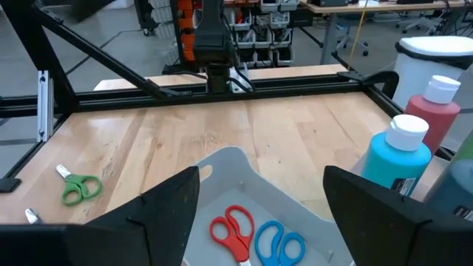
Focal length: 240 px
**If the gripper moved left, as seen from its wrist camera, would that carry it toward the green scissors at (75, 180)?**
yes

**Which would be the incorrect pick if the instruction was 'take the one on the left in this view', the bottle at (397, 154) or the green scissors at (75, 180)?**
the bottle

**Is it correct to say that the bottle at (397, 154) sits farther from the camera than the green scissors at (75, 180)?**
no

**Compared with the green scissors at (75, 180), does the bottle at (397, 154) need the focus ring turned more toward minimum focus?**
yes

